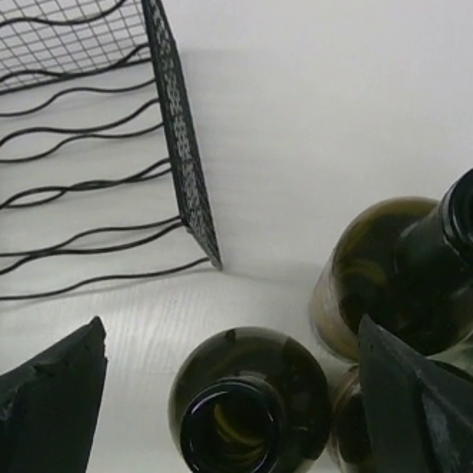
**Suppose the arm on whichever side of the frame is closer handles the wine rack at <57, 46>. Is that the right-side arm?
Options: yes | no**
no

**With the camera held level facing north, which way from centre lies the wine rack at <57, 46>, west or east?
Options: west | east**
west

